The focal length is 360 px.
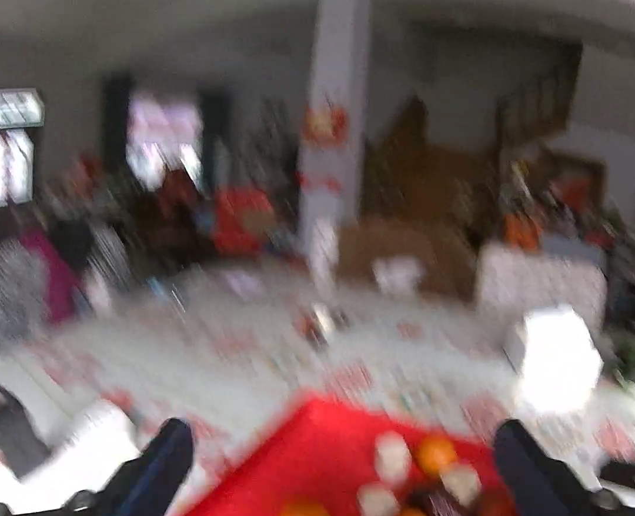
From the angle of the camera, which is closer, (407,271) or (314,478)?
(314,478)

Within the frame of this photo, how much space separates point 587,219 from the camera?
93.01 inches

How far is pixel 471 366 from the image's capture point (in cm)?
47.7

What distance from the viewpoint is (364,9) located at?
98.06 inches

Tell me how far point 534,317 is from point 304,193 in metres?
2.418

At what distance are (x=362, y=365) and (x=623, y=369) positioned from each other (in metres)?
0.432

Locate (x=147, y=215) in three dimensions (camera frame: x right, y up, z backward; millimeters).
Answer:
(-1641, 462, -3225)

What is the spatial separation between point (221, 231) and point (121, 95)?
3.586m

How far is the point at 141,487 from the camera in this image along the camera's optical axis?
6.5 centimetres

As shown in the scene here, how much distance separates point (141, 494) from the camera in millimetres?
64

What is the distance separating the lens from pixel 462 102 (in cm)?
419.5

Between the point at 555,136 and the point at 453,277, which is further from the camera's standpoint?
the point at 555,136

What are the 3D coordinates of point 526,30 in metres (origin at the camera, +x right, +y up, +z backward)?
(2.395, 2.908, -3.223)

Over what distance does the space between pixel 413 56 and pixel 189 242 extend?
3680 mm

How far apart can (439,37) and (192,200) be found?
3.748 m

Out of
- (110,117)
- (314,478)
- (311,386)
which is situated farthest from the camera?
(110,117)

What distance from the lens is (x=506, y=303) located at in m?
0.903

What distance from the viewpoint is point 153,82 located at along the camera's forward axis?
15.322 feet

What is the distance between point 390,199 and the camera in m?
3.922

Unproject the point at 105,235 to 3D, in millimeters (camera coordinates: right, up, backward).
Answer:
(-666, 94, -1002)

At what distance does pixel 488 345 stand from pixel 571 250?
246.6 cm

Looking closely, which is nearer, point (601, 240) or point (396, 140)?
point (601, 240)

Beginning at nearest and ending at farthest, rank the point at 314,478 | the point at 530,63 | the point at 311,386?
the point at 314,478 < the point at 311,386 < the point at 530,63
